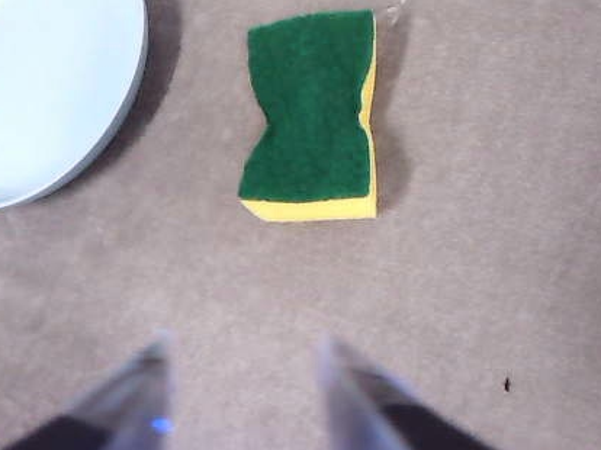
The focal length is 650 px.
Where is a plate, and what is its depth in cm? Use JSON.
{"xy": [22, 61], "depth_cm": 44.3}
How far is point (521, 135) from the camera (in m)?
0.31
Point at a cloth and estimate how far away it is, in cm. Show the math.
Pixel: (312, 115)
Opposite edges: (306, 15), (308, 220)
Apparent span = √((308 - 306)² + (220 - 15)²) = 205 px
Physical span ≈ 10.4 cm
Depth = focal length · physical span / apparent span = 650 · 10.4 / 205 = 33.0 cm
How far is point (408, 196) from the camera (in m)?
0.33
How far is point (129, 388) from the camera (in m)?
0.10
